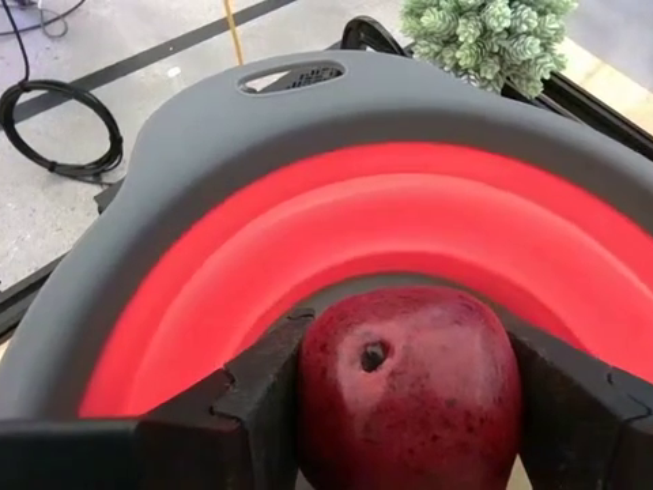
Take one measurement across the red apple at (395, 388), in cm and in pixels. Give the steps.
Actual size ≈ 4.1 cm
Edge pixels: (298, 388), (518, 388)
Size in pixels = 518 - 298 = 220 px
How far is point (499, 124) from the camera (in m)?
0.139
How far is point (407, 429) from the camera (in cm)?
7.3
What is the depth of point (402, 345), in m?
0.078
